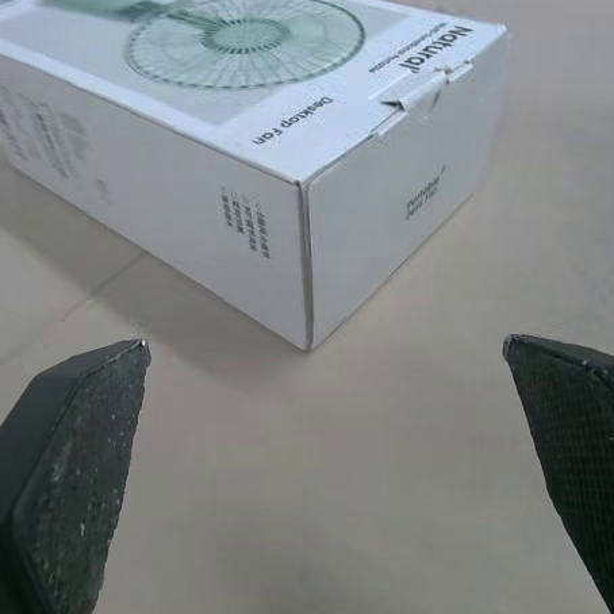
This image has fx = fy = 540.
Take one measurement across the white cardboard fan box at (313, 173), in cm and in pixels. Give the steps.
Actual size ≈ 26.5 cm
Edge pixels: (26, 173), (480, 173)
Size in pixels = 480 - 26 = 454 px
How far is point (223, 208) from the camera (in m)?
0.207
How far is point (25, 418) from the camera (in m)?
0.065
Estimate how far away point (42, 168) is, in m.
0.305
